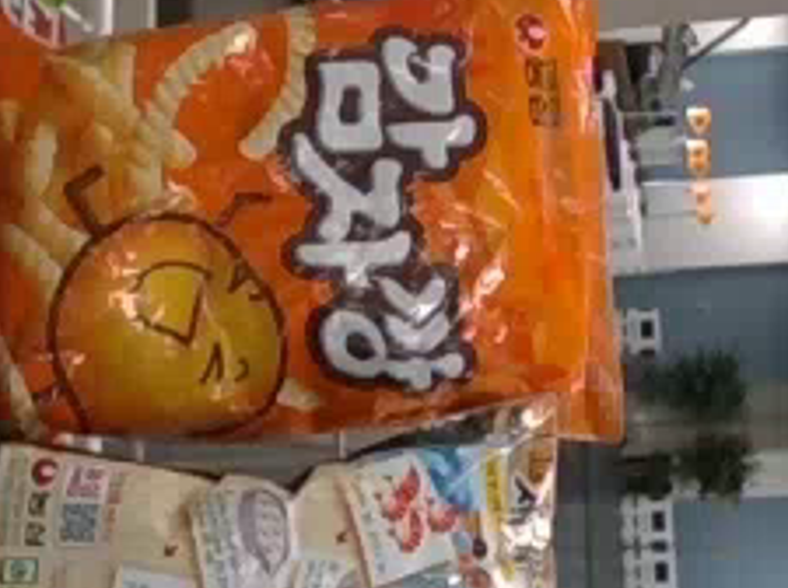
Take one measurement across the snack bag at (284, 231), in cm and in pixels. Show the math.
Real size ≈ 13.9 cm
Opposite edges: (276, 14), (292, 430)
Size in pixels = √((292 − 276)² + (430 − 14)²) = 416 px
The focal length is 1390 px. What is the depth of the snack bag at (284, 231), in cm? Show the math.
Depth = focal length × real size / size in pixels = 1390 × 13.9 / 416 = 46.4 cm
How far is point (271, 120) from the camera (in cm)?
44.7
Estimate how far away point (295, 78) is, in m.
0.45
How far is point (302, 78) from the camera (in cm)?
45.3
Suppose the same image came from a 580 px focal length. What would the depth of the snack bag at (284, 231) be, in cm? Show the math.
Depth = focal length × real size / size in pixels = 580 × 13.9 / 416 = 19.4 cm
